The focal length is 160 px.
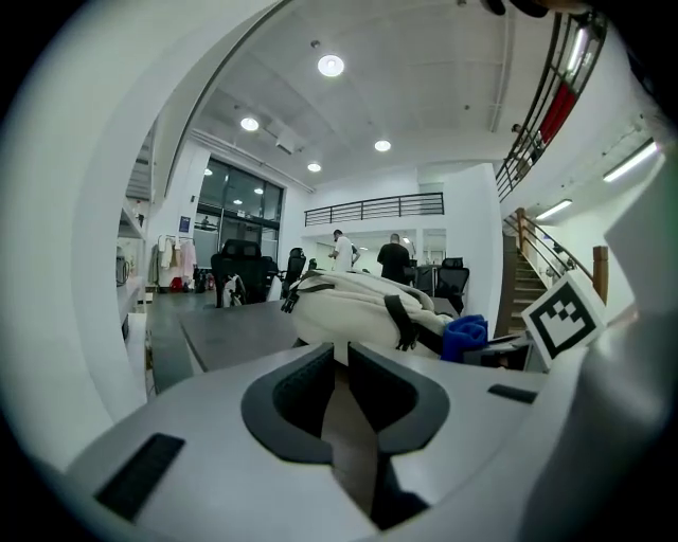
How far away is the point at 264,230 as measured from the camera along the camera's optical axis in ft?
19.996

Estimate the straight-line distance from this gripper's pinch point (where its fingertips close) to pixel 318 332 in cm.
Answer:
19.8

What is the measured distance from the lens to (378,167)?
5901 millimetres

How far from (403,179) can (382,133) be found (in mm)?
1831

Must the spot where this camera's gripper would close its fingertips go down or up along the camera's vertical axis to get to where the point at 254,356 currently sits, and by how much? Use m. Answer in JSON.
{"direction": "down", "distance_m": 0.129}

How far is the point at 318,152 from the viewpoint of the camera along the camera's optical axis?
219.77 inches

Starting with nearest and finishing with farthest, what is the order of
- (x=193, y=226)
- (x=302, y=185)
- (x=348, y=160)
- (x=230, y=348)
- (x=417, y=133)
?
1. (x=230, y=348)
2. (x=193, y=226)
3. (x=417, y=133)
4. (x=348, y=160)
5. (x=302, y=185)

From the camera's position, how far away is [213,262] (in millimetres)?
1130

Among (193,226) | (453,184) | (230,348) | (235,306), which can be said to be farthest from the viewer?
(193,226)

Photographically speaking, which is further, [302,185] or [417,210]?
[302,185]

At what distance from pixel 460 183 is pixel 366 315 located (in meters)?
3.081

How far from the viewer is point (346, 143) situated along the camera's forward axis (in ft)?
16.745

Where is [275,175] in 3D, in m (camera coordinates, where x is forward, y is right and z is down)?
(5.957, -2.635, -3.818)

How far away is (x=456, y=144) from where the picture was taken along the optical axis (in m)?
4.002

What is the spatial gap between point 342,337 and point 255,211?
22.157ft

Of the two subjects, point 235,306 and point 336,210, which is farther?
point 336,210

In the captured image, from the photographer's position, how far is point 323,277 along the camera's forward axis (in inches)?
13.09

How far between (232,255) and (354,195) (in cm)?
609.1

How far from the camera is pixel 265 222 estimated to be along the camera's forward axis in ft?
19.971

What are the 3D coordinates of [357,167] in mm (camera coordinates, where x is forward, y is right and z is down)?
(6342, 830, -4300)

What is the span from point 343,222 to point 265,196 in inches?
136.81

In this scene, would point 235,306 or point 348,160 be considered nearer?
point 235,306

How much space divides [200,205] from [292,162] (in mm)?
4026

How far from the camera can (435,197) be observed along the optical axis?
480.4 cm

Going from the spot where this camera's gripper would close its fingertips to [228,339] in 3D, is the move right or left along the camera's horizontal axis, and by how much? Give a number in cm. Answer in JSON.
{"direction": "left", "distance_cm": 27.0}

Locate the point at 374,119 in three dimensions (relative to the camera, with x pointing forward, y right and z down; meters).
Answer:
(3.989, 1.152, -4.717)

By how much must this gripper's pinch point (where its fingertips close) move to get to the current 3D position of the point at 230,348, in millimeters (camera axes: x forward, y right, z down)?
(169, -238, 124)
